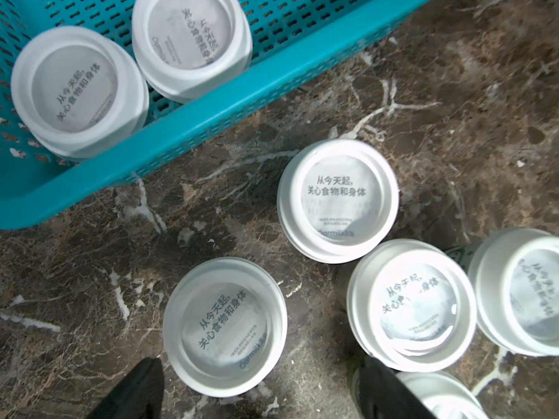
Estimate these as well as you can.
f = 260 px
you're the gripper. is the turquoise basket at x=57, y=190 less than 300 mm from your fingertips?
Yes.
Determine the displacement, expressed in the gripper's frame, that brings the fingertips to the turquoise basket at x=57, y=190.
Left 92 mm, up 47 mm, forward 49 mm.
